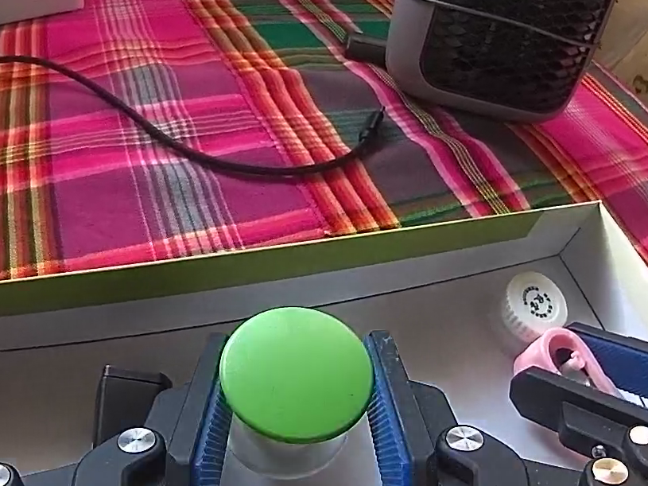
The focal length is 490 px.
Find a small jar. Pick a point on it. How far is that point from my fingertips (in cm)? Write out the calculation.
Where the fingertips would meet: pixel (296, 349), depth ≈ 13.1 cm
Small jar: pixel (296, 385), depth ≈ 9.8 cm
Ahead = object depth − fingertip depth = 9.8 − 13.1 = -3.3 cm
Right of the fingertips ≈ 0.0 cm
Down from the fingertips ≈ -0.1 cm
Straight-line distance = √(ahead² + right² + down²) = √((-3.3)² + 0.0² + (-0.1)²) = 3.3 cm
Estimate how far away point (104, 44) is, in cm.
24.5
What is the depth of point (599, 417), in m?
0.111
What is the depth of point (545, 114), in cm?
25.3
